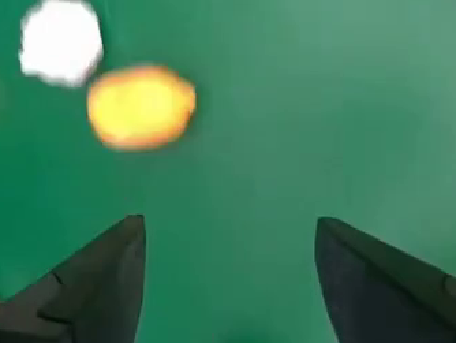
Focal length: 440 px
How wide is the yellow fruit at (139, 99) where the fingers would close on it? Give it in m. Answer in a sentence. The yellow fruit at (139, 99) is approximately 0.073m in width.
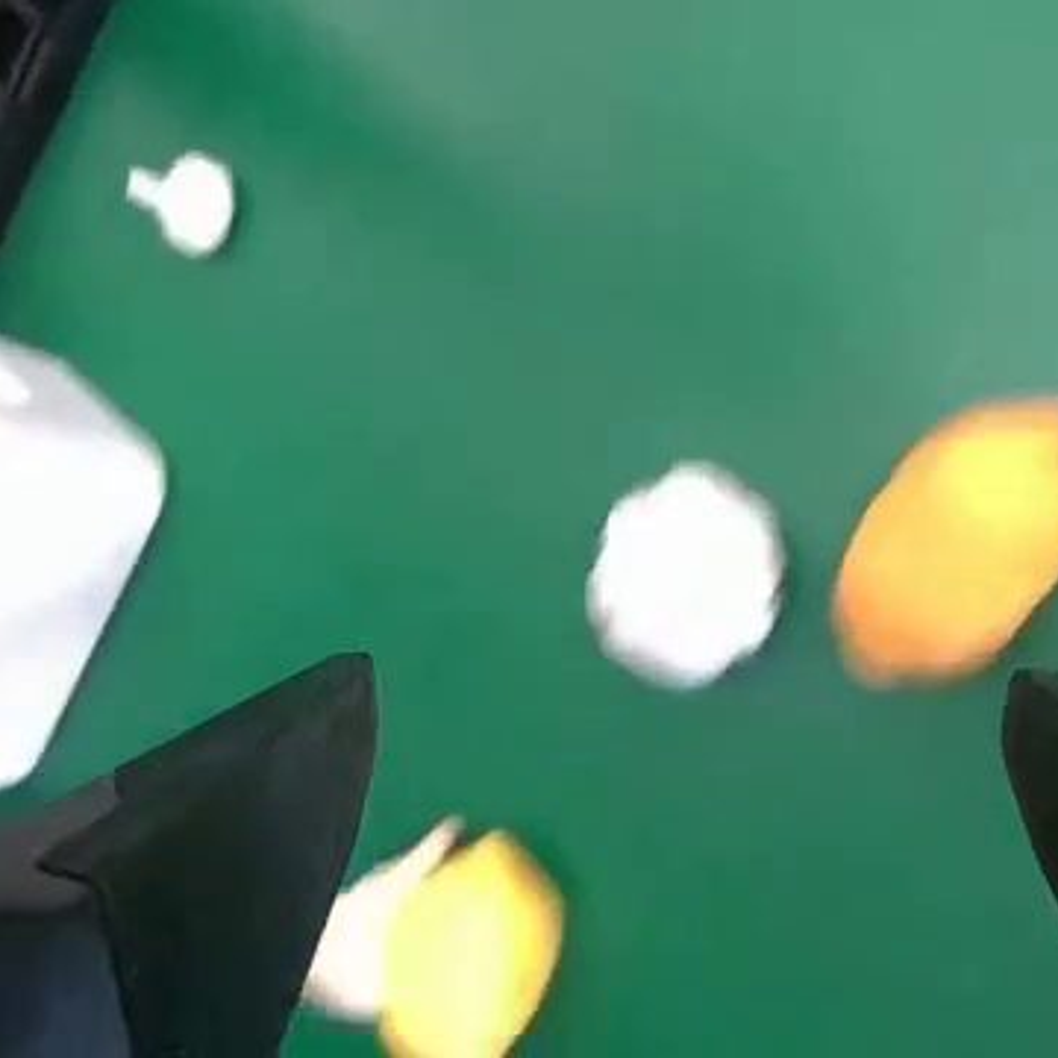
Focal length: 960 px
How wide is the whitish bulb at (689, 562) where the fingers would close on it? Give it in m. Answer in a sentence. The whitish bulb at (689, 562) is approximately 0.054m in width.
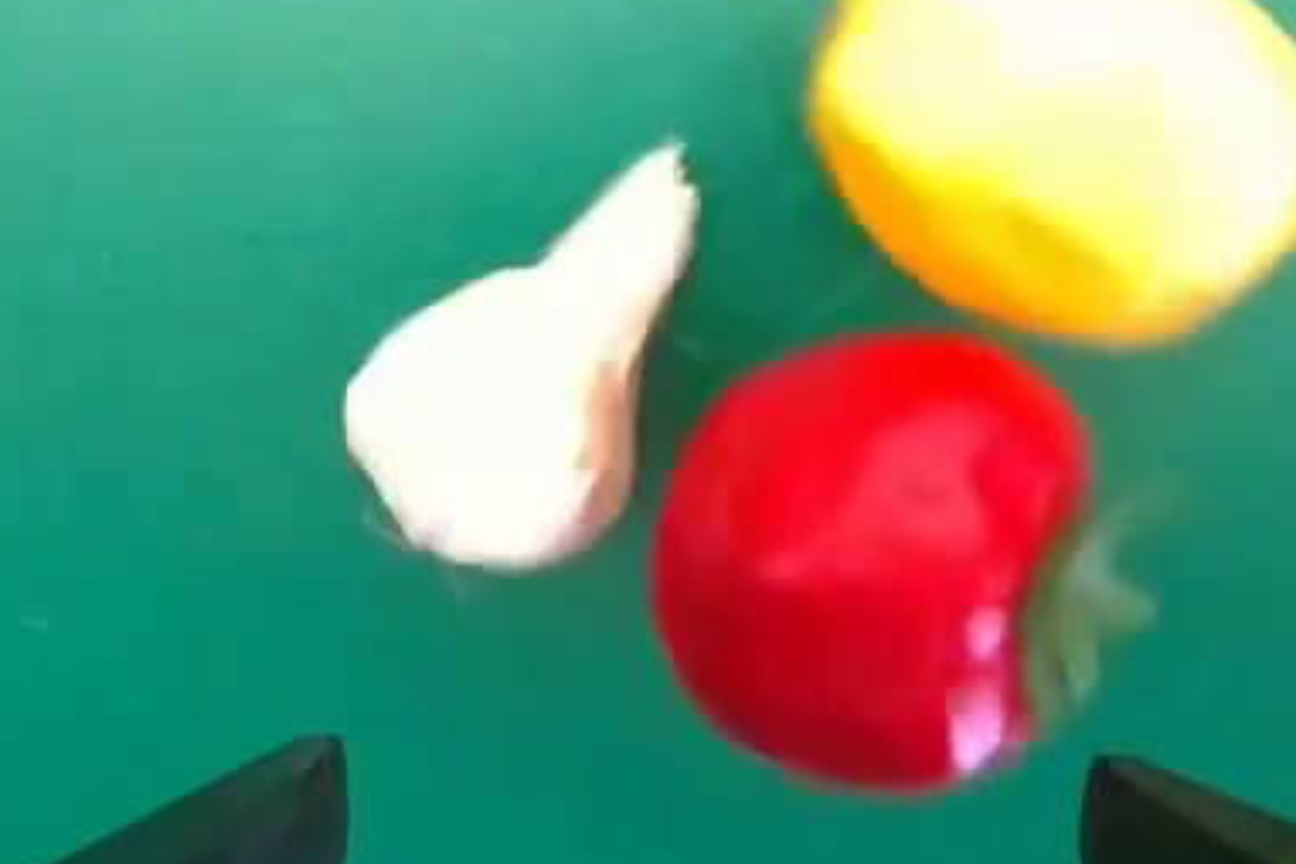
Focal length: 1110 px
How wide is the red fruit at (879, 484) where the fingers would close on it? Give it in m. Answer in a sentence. The red fruit at (879, 484) is approximately 0.054m in width.
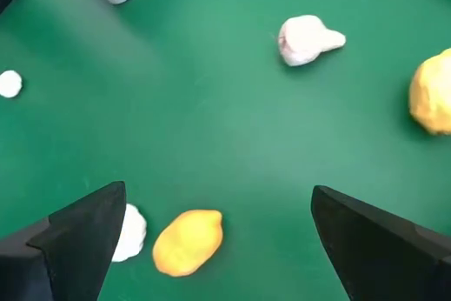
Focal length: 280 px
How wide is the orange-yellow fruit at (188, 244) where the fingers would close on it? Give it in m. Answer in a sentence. The orange-yellow fruit at (188, 244) is approximately 0.046m in width.
